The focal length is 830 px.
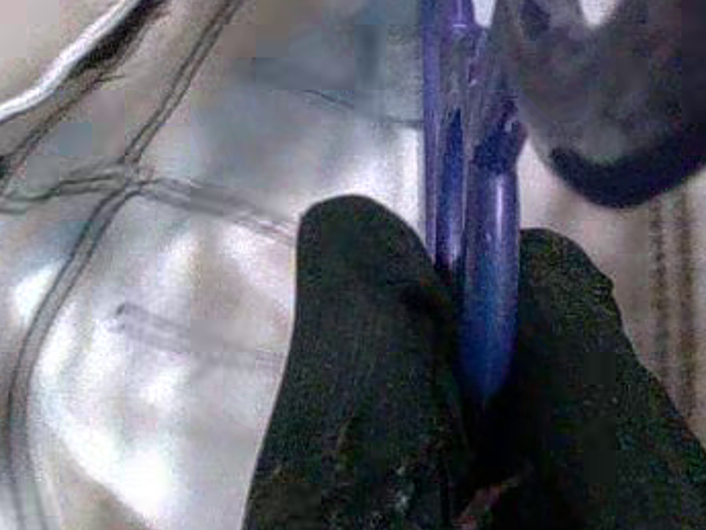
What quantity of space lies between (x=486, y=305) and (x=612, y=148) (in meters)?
0.016

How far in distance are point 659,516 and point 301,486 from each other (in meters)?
0.025

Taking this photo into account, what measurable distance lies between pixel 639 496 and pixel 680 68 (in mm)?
30

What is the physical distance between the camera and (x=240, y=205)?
207mm

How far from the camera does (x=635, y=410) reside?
0.064 metres

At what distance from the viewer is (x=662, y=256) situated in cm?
15.6

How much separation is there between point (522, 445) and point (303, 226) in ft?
0.104

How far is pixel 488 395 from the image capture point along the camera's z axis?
6.9 centimetres

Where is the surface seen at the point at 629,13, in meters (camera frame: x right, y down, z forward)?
(0.021, -0.019, 0.059)

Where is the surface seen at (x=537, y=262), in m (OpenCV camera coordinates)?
(0.017, 0.000, 0.076)

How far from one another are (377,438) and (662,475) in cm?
2.1

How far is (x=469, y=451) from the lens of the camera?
0.215 feet

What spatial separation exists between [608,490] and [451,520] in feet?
0.038

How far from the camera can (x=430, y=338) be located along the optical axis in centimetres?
6.8

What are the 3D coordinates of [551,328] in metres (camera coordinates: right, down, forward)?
(0.017, 0.005, 0.070)

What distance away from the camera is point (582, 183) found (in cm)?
6.5

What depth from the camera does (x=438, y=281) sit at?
7.4cm

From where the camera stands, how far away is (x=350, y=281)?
0.072 meters
